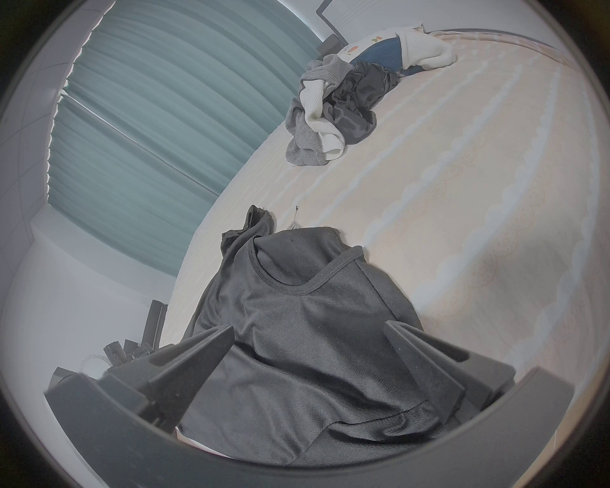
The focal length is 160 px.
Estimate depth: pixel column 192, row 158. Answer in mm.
Close to 1244mm.

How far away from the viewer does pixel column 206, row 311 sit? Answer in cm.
Somewhere near 32.2cm.

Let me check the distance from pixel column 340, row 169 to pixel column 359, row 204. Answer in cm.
It's about 9.1cm.

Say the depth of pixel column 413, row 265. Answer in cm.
Pixel column 413, row 265 sits about 11.6cm away.

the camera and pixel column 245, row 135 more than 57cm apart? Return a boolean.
True

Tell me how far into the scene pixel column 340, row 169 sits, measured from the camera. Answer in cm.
24.1cm or so.

